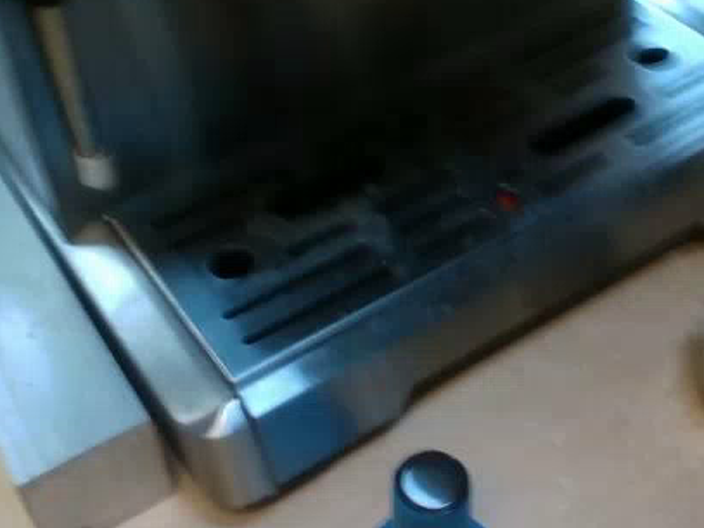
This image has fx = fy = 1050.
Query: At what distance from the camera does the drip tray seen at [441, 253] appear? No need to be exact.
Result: 42 cm
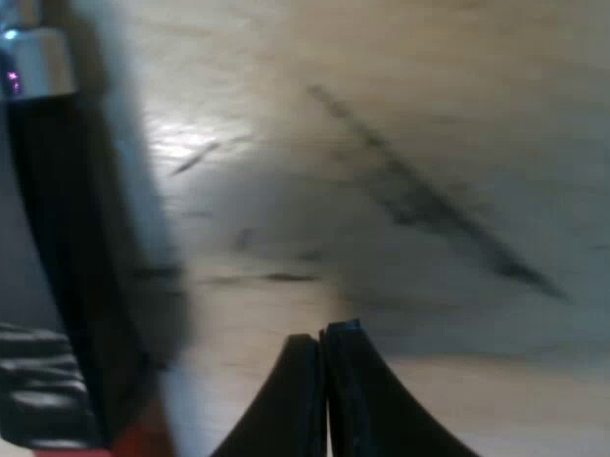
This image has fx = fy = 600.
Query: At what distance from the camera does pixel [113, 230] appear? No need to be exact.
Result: 13 cm
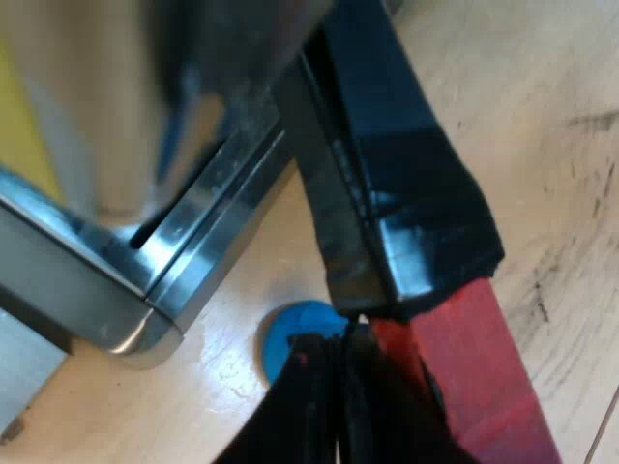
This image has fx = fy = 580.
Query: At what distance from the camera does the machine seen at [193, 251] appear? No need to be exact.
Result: 22 cm
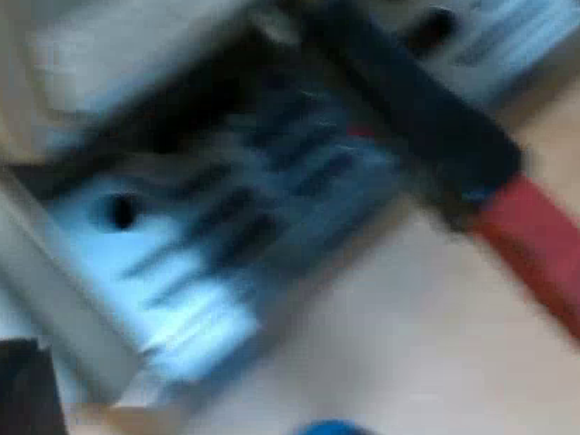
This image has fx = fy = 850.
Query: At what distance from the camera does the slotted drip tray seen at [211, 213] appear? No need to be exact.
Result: 37 cm
